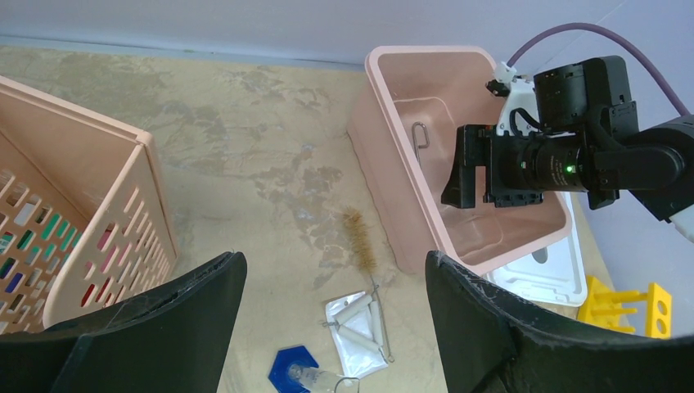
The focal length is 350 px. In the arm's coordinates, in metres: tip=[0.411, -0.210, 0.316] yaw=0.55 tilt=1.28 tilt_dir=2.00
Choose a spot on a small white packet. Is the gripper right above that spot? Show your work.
Small white packet: at (362, 362)
Where the gripper would land: (249, 321)
Gap right in the image: about 0.141 m
Gap up in the image: about -0.042 m
Image right, in the arm's axes = (cos(yaw), sin(yaw)) = (cos(0.55), sin(0.55)) = (0.853, 0.523)
Image up, in the arm's axes = (-sin(yaw), cos(yaw)) = (-0.523, 0.853)
Move = gap right * image right + gap up * image up = 0.141 * (0.853, 0.523) + (-0.042) * (-0.523, 0.853) = (0.142, 0.038) m
New position = tip + move = (0.411, -0.210) + (0.142, 0.038) = (0.553, -0.172) m
Length of the move = sqrt(0.142^2 + 0.038^2) = 0.147 m
Lined up (within 0.02 m)? 0.147 >= 0.02, so no
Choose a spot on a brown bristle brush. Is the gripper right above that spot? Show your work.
Brown bristle brush: at (358, 231)
Where the gripper would land: (249, 321)
Gap right in the image: about 0.133 m
Gap up in the image: about 0.125 m
Image right, in the arm's axes = (cos(yaw), sin(yaw)) = (cos(0.55), sin(0.55)) = (0.853, 0.523)
Image up, in the arm's axes = (-sin(yaw), cos(yaw)) = (-0.523, 0.853)
Move = gap right * image right + gap up * image up = 0.133 * (0.853, 0.523) + 0.125 * (-0.523, 0.853) = (0.048, 0.176) m
New position = tip + move = (0.411, -0.210) + (0.048, 0.176) = (0.459, -0.034) m
Length of the move = sqrt(0.048^2 + 0.176^2) = 0.182 m
Lined up (within 0.02 m)? 0.182 >= 0.02, so no
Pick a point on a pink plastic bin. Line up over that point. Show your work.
Pink plastic bin: at (427, 79)
Where the gripper would land: (249, 321)
Gap right in the image: about 0.209 m
Gap up in the image: about 0.345 m
Image right, in the arm's axes = (cos(yaw), sin(yaw)) = (cos(0.55), sin(0.55)) = (0.853, 0.523)
Image up, in the arm's axes = (-sin(yaw), cos(yaw)) = (-0.523, 0.853)
Move = gap right * image right + gap up * image up = 0.209 * (0.853, 0.523) + 0.345 * (-0.523, 0.853) = (-0.002, 0.404) m
New position = tip + move = (0.411, -0.210) + (-0.002, 0.404) = (0.409, 0.194) m
Length of the move = sqrt((-0.002)^2 + 0.404^2) = 0.404 m
Lined up already (within 0.02 m)? 0.404 >= 0.02, so no
